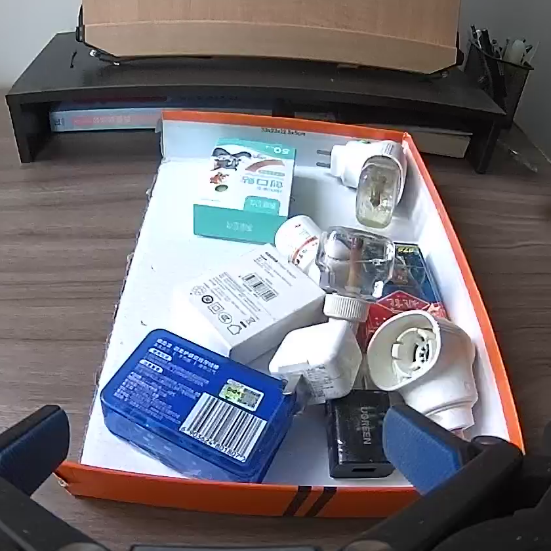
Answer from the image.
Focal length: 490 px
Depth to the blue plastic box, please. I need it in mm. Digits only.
233
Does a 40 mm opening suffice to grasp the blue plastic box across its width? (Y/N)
N.
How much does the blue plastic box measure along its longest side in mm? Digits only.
89
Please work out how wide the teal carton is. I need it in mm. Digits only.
66
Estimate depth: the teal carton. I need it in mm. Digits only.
357
